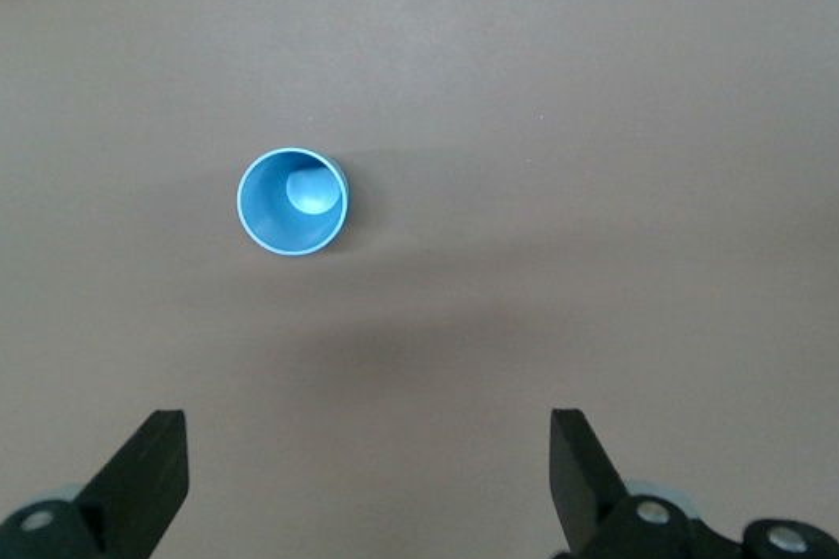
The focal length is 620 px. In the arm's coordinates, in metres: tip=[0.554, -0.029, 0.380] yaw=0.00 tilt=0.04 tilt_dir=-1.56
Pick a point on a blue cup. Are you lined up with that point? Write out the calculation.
Blue cup: at (293, 191)
Going straight down, the gripper lands at: (398, 202)
Offset right in the image ≈ -0.093 m
Offset up in the image ≈ 0.012 m
Image right, in the arm's axes = (cos(yaw), sin(yaw)) = (cos(0.00), sin(0.00)) = (1.000, 0.000)
Image up, in the arm's axes = (-sin(yaw), cos(yaw)) = (0.000, 1.000)
Move = offset right × image right + offset up × image up = -0.093 × (1.000, 0.000) + 0.012 × (0.000, 1.000) = (-0.093, 0.012) m
Goal = tip + move = (0.554, -0.029) + (-0.093, 0.012) = (0.461, -0.017) m
Distance to move = √((-0.093)² + 0.012²) = 0.094 m
Lined up (within 0.02 m)? 0.094 ≥ 0.02, so no
